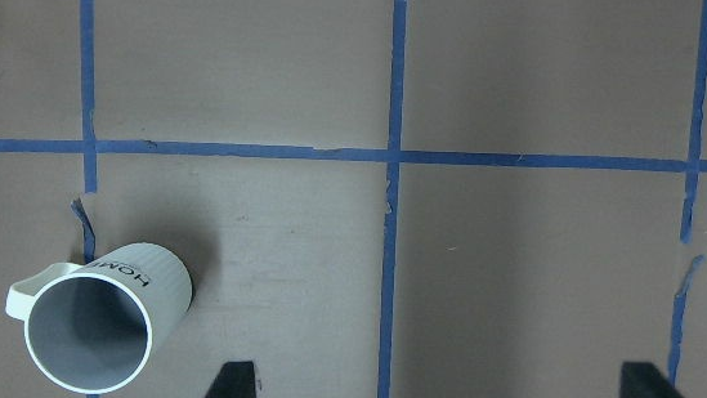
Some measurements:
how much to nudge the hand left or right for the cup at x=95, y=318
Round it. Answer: left by 24cm
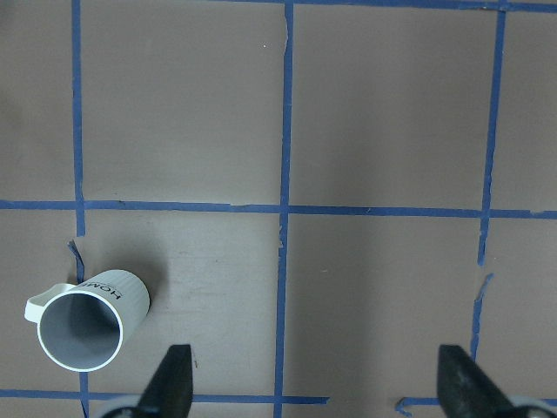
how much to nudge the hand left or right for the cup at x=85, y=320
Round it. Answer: left by 24cm
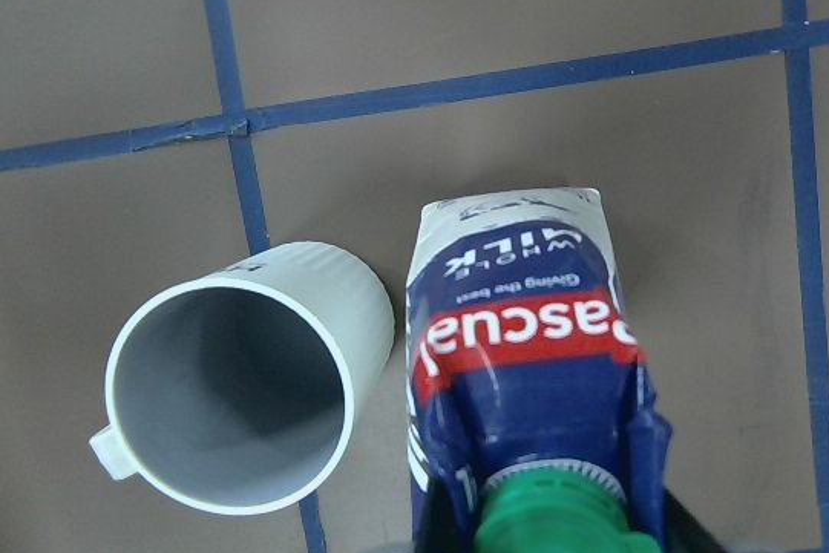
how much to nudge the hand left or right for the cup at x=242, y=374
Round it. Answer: left by 12cm
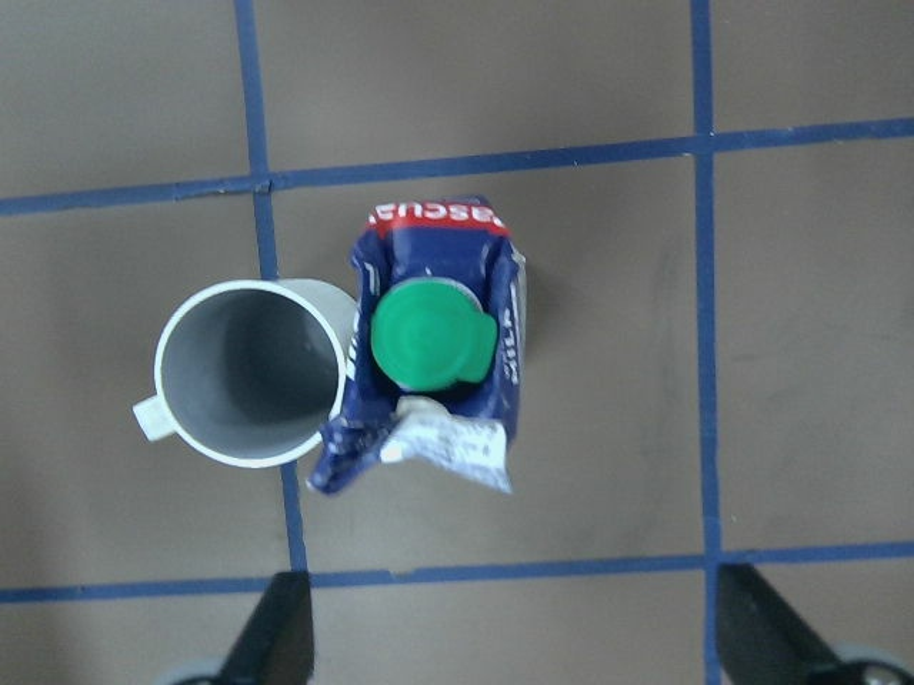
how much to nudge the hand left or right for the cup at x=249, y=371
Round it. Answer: left by 13cm
